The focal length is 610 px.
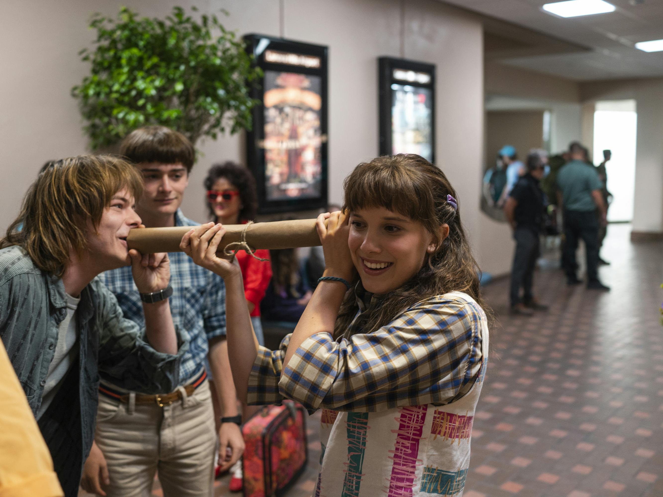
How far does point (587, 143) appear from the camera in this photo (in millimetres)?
16000

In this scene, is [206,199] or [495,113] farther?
[495,113]

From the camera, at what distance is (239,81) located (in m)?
4.35

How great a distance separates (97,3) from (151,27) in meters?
0.58

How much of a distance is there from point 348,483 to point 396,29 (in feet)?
21.5

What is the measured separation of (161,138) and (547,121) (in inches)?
651

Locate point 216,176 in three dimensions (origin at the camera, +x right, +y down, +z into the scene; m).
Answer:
(-0.66, -0.41, 3.48)

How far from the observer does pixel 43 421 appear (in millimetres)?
1530

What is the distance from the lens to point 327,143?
6.11 meters

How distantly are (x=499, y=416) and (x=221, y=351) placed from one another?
271 cm

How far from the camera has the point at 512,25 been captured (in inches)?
345

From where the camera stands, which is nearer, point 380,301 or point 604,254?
point 380,301

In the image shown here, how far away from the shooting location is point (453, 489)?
1.28 m

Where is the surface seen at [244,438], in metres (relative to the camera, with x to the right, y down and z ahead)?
(-0.43, 0.95, 3.05)

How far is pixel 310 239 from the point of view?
1.34 meters

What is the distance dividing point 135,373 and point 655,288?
815 centimetres

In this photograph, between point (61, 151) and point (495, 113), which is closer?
point (61, 151)

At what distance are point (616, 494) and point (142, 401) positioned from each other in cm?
256

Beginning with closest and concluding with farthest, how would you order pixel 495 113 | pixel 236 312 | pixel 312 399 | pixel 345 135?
pixel 312 399 < pixel 236 312 < pixel 345 135 < pixel 495 113

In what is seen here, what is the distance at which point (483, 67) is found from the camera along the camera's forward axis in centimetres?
996

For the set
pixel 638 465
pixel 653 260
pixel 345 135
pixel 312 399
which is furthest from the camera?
pixel 653 260

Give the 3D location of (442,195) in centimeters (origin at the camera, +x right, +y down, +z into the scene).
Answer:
(24, -11, 131)

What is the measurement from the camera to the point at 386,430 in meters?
1.25
